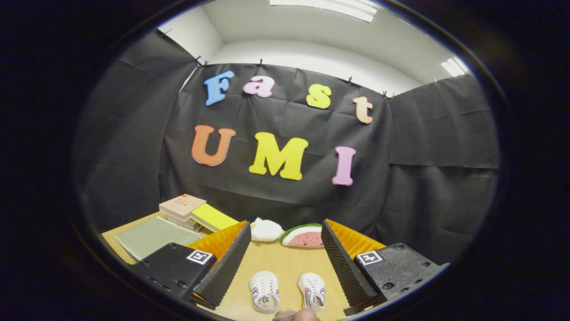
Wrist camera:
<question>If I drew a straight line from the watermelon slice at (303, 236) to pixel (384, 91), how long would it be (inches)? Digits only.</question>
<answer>68.0</answer>
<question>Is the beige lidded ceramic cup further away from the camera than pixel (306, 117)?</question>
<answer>Beige lidded ceramic cup not found</answer>
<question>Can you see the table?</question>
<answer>Yes</answer>
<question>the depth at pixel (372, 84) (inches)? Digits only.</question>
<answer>44.4</answer>
